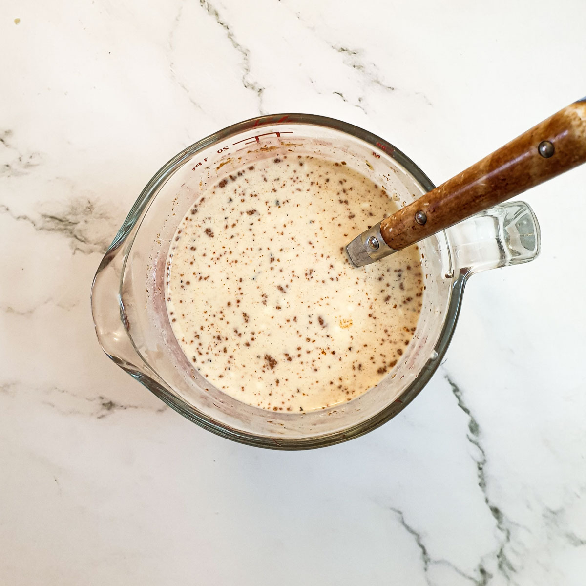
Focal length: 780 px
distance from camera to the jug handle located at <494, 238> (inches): 11.7
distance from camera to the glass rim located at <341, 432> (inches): 12.4
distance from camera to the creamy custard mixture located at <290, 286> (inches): 13.1
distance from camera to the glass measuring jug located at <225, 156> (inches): 13.3
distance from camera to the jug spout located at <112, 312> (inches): 12.5
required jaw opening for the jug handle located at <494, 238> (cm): 2.3
